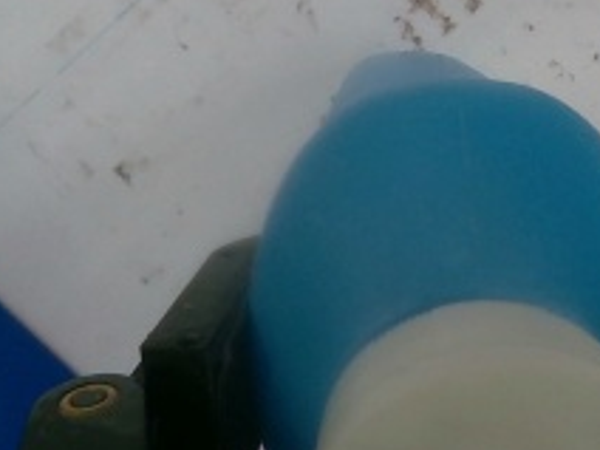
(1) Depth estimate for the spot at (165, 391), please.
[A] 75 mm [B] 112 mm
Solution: A
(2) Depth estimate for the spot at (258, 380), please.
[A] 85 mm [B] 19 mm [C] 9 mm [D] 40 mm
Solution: A
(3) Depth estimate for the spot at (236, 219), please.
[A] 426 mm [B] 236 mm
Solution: B
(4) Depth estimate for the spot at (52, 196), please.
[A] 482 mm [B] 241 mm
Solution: B
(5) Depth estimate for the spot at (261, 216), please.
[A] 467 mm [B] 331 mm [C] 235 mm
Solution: C
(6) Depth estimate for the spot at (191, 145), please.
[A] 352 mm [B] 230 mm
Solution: B
